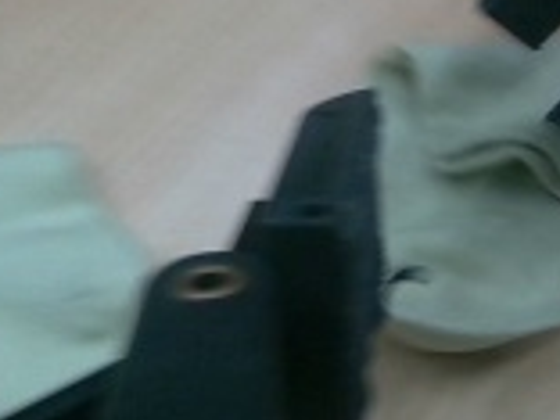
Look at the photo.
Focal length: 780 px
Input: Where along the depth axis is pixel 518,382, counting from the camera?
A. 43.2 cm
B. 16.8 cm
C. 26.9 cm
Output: B. 16.8 cm
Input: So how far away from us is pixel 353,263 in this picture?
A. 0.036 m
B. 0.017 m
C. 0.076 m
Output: C. 0.076 m
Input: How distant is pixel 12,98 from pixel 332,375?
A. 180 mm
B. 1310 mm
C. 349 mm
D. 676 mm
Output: A. 180 mm
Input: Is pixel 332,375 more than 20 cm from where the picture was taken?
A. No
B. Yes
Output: A. No
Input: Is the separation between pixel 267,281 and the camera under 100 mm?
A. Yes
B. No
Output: A. Yes
